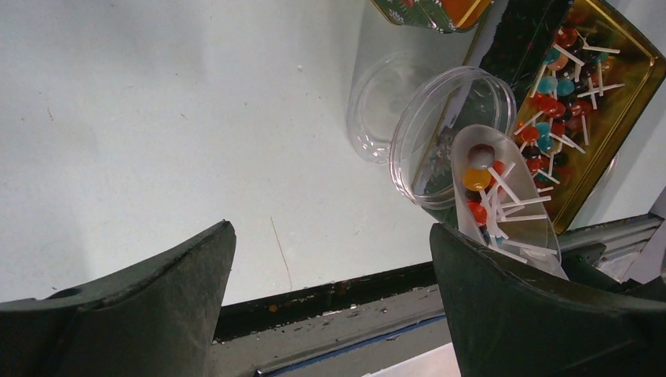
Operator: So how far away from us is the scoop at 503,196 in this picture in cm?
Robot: 17.9 centimeters.
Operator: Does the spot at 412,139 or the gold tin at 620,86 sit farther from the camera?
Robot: The gold tin at 620,86.
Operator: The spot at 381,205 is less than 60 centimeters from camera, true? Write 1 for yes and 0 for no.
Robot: 1
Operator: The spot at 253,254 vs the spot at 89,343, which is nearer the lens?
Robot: The spot at 89,343.
